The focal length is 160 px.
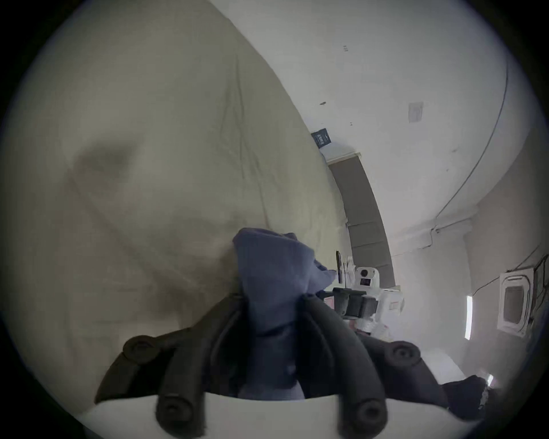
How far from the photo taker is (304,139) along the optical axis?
2.291 ft

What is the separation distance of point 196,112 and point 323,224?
1.688ft

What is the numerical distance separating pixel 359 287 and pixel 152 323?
0.312 metres

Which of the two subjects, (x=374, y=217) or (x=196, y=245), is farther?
(x=374, y=217)

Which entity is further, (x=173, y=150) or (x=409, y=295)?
(x=409, y=295)

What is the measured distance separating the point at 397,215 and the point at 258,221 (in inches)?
148.88

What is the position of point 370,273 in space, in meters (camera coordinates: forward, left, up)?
(0.256, -0.176, -0.099)

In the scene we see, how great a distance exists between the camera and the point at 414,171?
59.71 inches

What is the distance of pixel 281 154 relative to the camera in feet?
1.147

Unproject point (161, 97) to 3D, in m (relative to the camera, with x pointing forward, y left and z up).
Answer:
(0.103, 0.111, 0.121)

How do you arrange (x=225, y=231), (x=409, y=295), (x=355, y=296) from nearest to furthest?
(x=225, y=231) < (x=355, y=296) < (x=409, y=295)

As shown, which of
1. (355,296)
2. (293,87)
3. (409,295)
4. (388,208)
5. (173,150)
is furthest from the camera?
(409,295)

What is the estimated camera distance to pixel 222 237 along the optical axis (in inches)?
6.01

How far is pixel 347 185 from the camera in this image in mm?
1243

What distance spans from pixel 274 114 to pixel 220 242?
1.319ft

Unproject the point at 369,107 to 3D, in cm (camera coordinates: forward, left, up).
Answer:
(89.8, -72.0, 85.3)

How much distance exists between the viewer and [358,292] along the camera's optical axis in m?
0.234

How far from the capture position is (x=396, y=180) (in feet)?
5.721

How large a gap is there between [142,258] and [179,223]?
4.1 centimetres

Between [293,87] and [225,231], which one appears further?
[293,87]

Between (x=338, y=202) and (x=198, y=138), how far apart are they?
1051 millimetres

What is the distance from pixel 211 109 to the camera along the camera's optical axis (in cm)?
16.8

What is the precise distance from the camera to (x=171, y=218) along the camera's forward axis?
109mm
